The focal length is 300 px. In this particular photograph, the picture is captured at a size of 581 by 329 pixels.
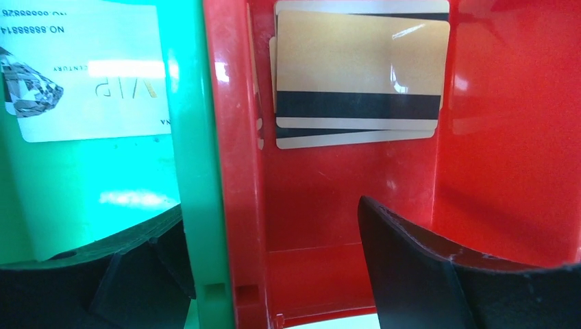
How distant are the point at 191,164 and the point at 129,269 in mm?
32

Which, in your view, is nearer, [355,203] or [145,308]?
[145,308]

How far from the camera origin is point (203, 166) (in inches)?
2.94

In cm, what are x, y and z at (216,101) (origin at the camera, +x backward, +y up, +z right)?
(-7.0, 1.6, -1.9)

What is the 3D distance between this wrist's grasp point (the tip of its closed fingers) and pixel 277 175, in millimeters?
21

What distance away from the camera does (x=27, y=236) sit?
0.521 ft

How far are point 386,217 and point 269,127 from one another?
79 mm

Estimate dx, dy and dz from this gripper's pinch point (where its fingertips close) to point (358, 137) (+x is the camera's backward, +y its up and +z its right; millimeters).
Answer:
(-19, 34, 41)

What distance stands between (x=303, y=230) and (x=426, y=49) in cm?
12.2

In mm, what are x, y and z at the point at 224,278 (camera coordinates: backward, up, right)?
(-82, -31, -19)

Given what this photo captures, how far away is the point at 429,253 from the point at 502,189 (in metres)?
0.096

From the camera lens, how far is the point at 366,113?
16.5 centimetres

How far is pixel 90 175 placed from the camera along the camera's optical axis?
0.156 metres

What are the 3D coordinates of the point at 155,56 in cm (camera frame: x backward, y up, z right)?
(-14.7, 5.5, -6.9)

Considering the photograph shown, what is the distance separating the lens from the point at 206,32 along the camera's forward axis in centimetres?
6.7

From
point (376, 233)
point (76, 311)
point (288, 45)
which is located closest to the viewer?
point (76, 311)

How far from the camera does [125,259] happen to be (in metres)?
0.075

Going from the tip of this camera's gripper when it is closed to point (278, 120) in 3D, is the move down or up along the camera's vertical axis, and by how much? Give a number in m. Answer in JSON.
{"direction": "up", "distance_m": 0.042}

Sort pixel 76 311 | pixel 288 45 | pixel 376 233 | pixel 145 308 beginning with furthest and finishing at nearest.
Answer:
pixel 288 45
pixel 376 233
pixel 145 308
pixel 76 311

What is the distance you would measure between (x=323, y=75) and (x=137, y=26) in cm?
9.4

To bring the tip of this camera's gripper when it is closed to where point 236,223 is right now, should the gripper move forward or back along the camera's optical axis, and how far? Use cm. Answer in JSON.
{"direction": "back", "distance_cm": 7.1}

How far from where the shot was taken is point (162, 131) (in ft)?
0.508

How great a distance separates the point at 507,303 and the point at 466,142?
132 mm

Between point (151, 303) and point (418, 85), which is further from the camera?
point (418, 85)

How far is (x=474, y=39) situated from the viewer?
151 millimetres

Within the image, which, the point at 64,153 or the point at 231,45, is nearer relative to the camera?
the point at 231,45

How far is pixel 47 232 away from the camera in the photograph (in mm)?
160
